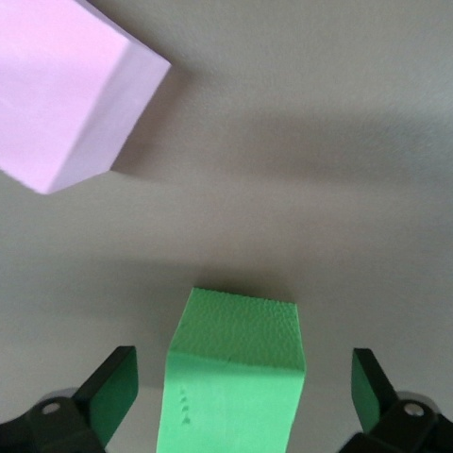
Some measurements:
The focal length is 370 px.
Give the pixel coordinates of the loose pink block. (52, 85)
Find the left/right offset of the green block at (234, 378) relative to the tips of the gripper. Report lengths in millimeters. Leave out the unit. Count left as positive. +3
